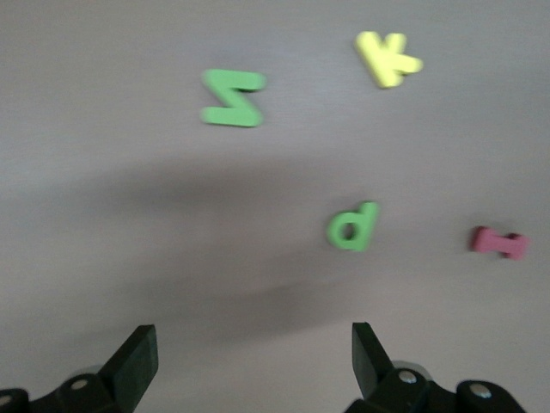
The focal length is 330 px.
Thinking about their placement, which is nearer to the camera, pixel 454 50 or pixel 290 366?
pixel 454 50

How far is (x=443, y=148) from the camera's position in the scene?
0.204 m

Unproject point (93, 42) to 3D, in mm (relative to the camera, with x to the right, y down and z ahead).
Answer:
(-102, -92, 183)

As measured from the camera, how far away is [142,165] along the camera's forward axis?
19.7 centimetres

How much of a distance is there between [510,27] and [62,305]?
12.69 inches

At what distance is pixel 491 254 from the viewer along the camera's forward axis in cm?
22.0

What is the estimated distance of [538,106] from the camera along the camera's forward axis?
7.93 inches

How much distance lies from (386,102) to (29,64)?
0.669ft

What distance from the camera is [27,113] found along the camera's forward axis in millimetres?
188

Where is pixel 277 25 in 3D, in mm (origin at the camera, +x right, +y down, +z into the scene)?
(0, -103, 186)

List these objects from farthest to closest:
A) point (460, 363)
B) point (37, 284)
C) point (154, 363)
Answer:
1. point (460, 363)
2. point (37, 284)
3. point (154, 363)

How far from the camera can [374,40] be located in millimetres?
184

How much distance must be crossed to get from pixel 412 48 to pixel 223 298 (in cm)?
19.1

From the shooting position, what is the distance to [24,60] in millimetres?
183

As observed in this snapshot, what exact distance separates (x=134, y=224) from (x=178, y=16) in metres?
0.123

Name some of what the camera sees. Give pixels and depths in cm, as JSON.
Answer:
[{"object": "red letter", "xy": [498, 243], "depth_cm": 21.1}]

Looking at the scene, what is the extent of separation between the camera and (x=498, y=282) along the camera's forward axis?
22.4 cm

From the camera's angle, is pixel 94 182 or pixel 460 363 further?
pixel 460 363
